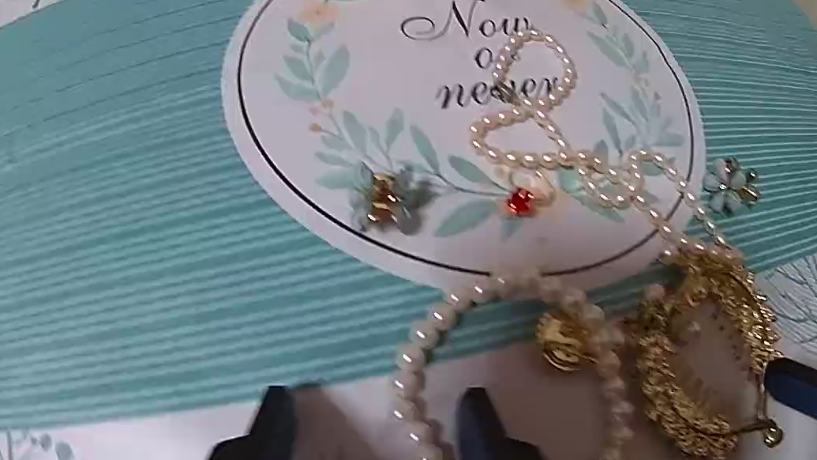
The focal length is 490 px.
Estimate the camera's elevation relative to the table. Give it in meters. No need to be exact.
~0.13 m.
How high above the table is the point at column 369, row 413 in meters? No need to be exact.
~0.00 m.
